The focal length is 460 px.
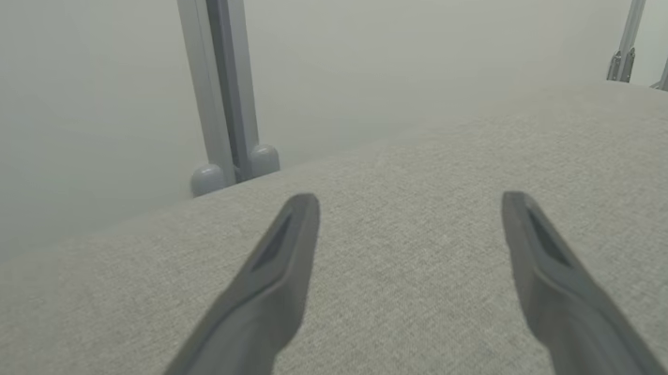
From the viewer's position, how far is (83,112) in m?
0.495

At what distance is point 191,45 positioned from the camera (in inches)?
20.75

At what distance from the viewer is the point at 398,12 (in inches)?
25.84

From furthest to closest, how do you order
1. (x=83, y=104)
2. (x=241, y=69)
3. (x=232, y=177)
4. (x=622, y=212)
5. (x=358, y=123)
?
(x=358, y=123) > (x=232, y=177) > (x=241, y=69) > (x=83, y=104) > (x=622, y=212)

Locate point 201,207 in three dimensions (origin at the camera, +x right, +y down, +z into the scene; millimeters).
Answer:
(-75, 11, 285)

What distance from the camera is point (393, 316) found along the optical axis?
186 millimetres

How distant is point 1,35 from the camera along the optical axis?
1.420ft

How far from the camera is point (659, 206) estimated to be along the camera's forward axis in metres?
0.238

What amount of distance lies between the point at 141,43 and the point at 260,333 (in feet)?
1.607

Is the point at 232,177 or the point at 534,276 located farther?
the point at 232,177

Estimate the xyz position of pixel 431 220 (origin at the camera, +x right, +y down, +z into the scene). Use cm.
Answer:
(5.2, 1.8, 24.3)

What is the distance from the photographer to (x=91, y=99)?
0.494m

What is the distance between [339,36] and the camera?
0.623 m

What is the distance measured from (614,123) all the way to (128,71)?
471mm

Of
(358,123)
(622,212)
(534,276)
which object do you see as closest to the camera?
(534,276)

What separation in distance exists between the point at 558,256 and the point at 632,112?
381 mm

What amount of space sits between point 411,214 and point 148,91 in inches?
14.83

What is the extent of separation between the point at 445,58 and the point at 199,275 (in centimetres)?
63.0

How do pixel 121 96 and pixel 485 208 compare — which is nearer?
pixel 485 208

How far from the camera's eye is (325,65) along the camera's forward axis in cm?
63.3

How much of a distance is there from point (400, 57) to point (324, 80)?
0.134 m

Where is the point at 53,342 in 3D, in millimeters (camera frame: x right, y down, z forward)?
(-106, 59, 195)

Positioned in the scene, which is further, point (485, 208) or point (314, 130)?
point (314, 130)
